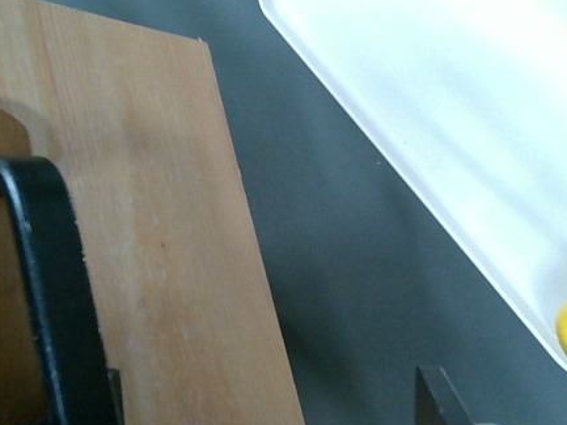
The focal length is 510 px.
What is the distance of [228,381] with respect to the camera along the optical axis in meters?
0.183

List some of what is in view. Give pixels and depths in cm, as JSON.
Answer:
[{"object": "handle", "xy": [51, 321], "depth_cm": 10.7}]

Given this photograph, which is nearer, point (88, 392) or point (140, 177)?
point (88, 392)

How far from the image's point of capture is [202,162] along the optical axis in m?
0.207

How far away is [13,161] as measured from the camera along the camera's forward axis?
0.384ft

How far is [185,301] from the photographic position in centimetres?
18.3

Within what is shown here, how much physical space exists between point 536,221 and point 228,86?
0.274 meters

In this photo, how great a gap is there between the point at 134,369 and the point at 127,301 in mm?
22

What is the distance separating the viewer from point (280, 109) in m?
0.411

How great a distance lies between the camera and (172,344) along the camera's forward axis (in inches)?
6.87

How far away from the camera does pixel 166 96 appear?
0.676 feet

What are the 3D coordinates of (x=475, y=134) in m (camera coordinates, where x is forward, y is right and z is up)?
(0.312, 0.120, 0.049)

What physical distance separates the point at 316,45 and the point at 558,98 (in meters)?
0.177

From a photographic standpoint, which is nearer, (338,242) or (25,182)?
(25,182)

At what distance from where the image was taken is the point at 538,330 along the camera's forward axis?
300 mm

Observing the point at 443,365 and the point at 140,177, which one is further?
the point at 443,365

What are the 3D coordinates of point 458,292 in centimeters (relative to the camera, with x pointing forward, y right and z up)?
(33.2, 11.6, -5.3)

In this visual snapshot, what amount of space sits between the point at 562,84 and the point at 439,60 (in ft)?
0.249
